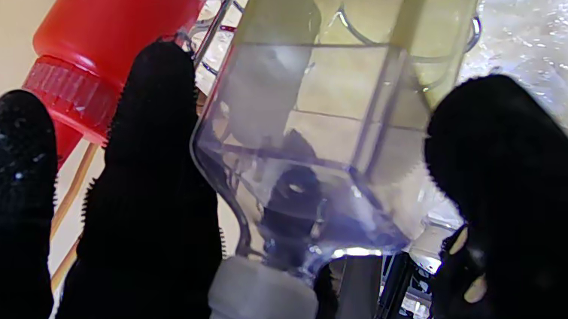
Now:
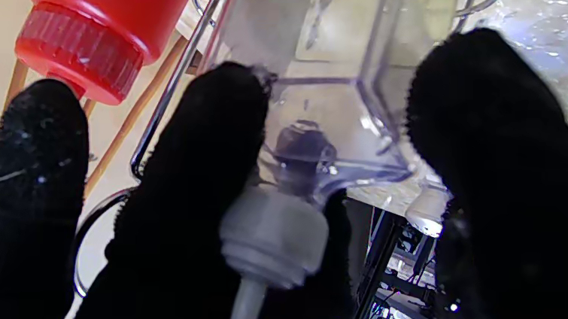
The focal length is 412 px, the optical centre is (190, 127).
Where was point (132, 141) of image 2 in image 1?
hidden
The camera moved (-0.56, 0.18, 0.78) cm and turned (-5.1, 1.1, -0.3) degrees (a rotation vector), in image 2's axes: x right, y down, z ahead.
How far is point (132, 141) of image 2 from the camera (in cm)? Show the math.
In image 1: hidden, so can't triangulate
Depth by eye ≈ 42.4 cm
